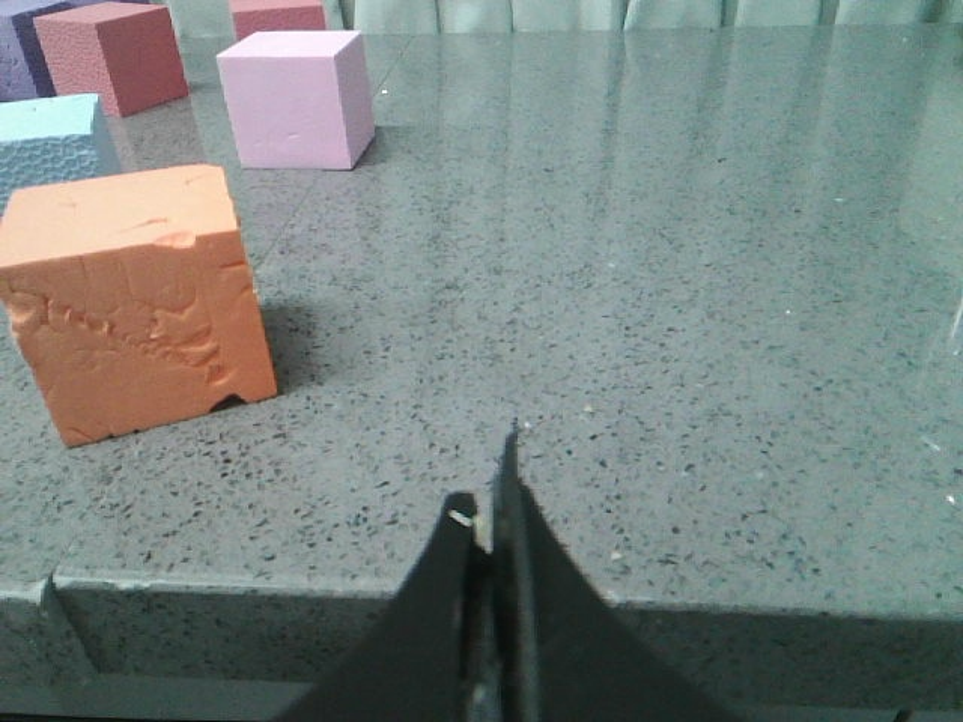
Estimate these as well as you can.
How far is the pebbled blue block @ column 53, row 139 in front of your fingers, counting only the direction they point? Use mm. 194 mm
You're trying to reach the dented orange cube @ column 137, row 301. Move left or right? left
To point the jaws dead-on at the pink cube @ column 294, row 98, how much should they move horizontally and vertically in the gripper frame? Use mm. left: 101 mm; up: 54 mm
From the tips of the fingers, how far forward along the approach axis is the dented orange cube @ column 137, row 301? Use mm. 99 mm
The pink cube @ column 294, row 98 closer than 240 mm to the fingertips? no
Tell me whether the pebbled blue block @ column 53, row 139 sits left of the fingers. yes
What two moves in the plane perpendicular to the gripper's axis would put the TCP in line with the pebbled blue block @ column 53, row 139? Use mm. left: 165 mm; up: 44 mm
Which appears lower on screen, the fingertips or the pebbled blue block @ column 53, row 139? the fingertips
